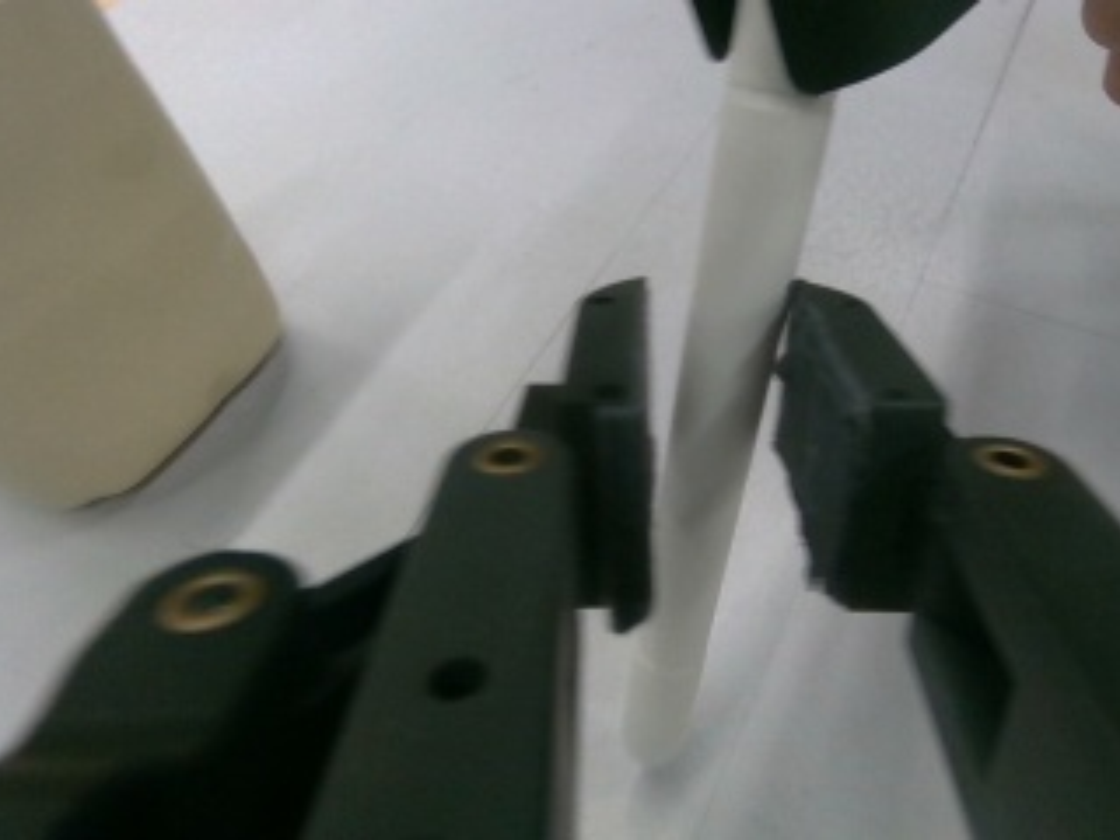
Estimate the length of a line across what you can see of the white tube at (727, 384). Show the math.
True size ~ 1.2 cm
Opposite edges: (681, 377), (763, 391)
Size in pixels = sqrt((763 - 681)**2 + (391 - 377)**2) = 83 px
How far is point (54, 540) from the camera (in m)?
0.191
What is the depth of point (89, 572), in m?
0.186
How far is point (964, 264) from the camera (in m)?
0.239
